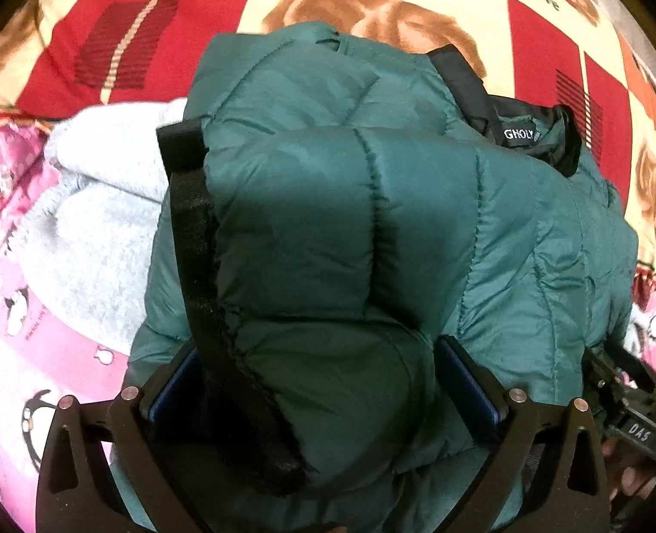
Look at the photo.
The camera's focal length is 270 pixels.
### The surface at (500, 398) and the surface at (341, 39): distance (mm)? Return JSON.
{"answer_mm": 217}

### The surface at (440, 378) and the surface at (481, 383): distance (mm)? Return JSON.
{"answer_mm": 28}

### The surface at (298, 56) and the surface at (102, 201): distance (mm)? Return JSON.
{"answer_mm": 161}

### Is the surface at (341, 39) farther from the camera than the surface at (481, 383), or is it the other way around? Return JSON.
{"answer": "surface at (341, 39)"}

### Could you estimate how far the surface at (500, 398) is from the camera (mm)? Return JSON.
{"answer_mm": 63}

